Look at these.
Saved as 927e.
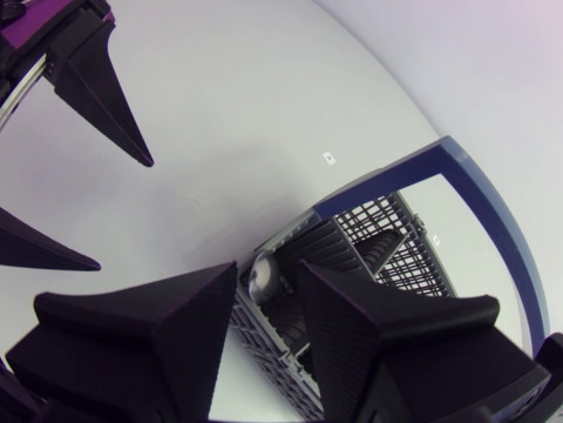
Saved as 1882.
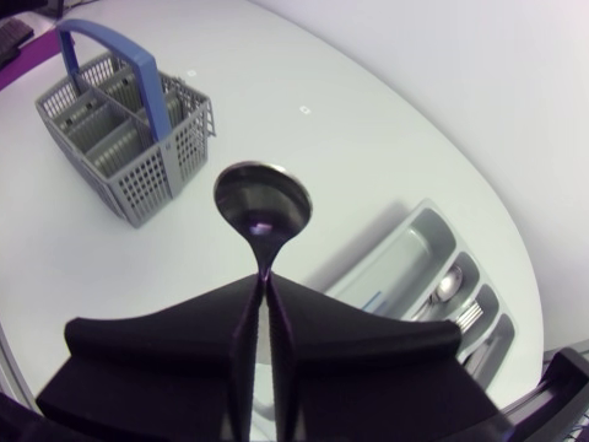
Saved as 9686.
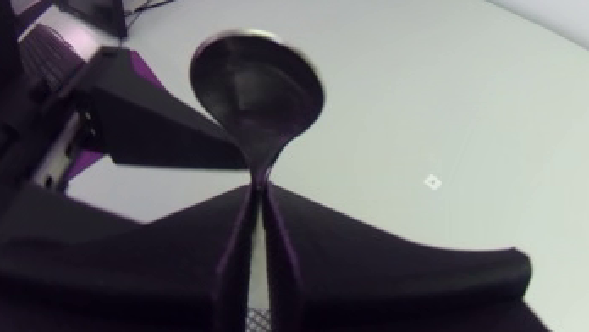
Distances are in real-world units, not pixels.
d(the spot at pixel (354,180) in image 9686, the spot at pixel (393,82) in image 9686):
6.8in
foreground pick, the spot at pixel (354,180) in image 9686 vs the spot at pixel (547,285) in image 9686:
the spot at pixel (547,285) in image 9686
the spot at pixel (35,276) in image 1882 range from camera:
9.7in
